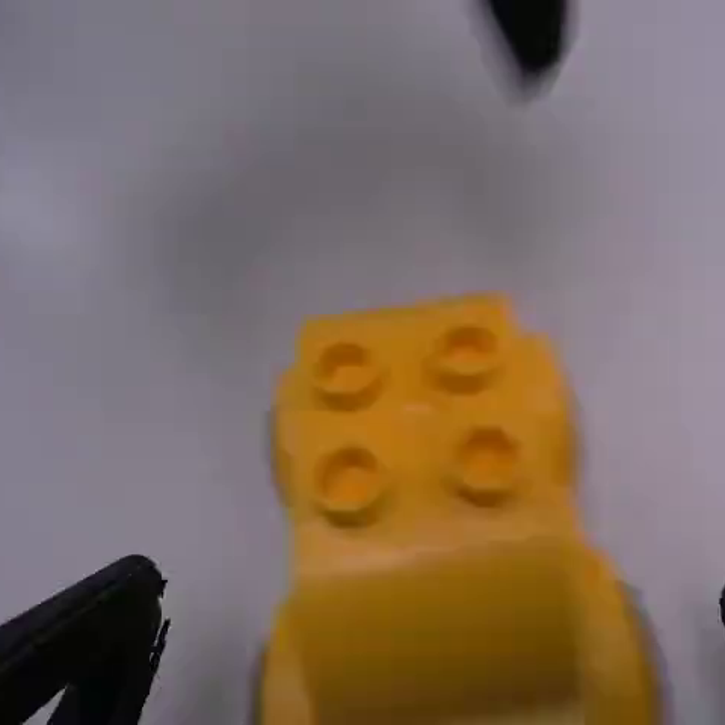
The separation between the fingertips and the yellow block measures 1.1 centimeters.
